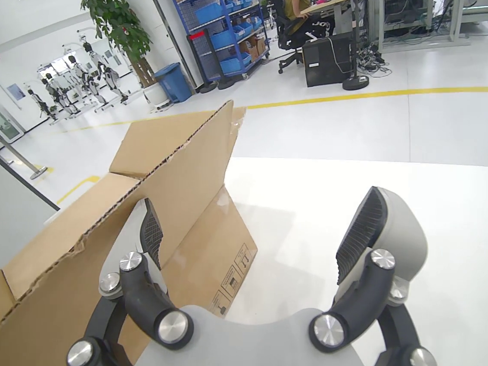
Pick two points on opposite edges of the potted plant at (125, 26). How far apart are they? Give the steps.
Physical size ~ 55.3 cm
Opposite edges: (107, 39), (138, 18)
Size in the image = sqrt((138 - 107)**2 + (39 - 18)**2) = 37 px
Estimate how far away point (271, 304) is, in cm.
29.4
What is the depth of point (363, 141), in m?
1.432
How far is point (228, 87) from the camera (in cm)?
336.2
